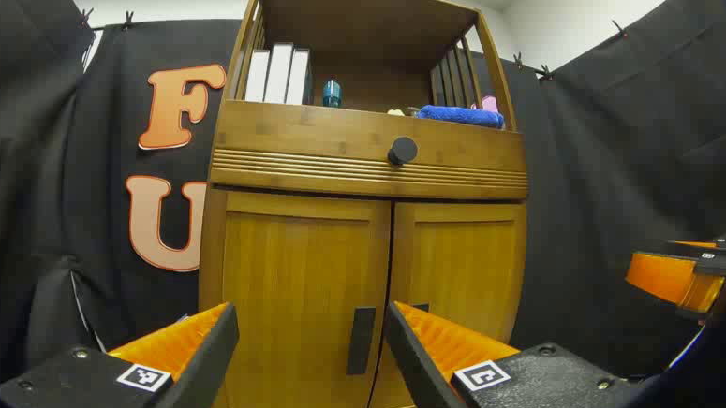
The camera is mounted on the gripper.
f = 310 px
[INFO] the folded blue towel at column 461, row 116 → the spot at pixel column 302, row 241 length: 15.2 inches
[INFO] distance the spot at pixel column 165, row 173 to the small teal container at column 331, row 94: 20.3 inches
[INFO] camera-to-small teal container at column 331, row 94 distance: 27.6 inches
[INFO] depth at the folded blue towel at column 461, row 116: 20.8 inches
